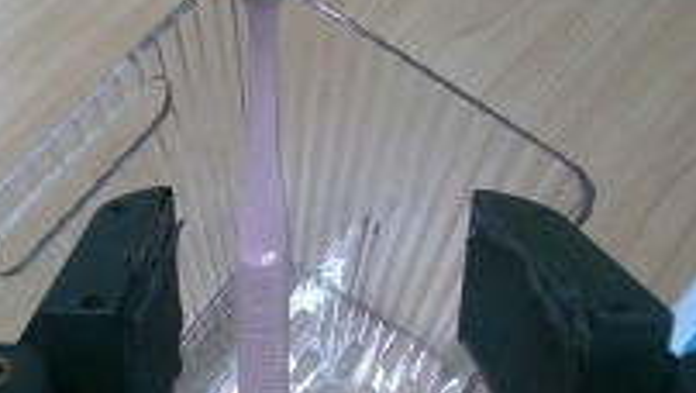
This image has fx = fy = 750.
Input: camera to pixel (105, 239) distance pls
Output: 9.3 centimeters
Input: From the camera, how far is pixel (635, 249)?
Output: 26.6 centimeters
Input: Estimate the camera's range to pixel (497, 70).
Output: 30.4 centimeters
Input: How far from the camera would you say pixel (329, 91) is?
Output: 17.6 centimeters
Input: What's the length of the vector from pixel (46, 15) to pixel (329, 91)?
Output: 18.3 centimeters
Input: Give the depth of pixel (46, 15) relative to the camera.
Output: 30.4 centimeters
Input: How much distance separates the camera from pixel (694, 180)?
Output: 28.3 centimeters
